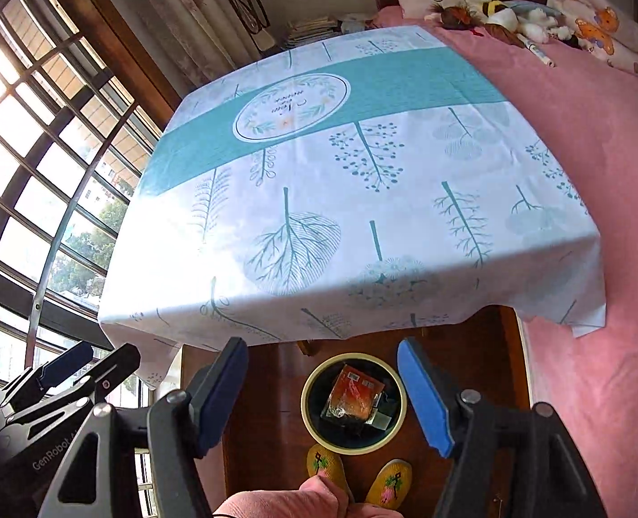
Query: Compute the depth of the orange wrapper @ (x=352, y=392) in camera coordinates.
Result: That's 61.1 cm.
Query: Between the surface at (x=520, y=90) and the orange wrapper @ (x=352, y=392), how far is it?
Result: Roughly 88.3 cm.
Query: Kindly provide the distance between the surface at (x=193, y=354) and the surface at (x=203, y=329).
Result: It comes to 50.7 cm.
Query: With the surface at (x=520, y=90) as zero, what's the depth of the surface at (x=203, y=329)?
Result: Approximately -15.6 cm.
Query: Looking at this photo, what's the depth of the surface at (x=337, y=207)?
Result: It's roughly 26.6 cm from the lens.
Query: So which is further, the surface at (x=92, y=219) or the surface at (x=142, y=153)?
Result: The surface at (x=142, y=153), by depth.
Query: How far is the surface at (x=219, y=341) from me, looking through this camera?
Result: About 32.5 cm from the camera.
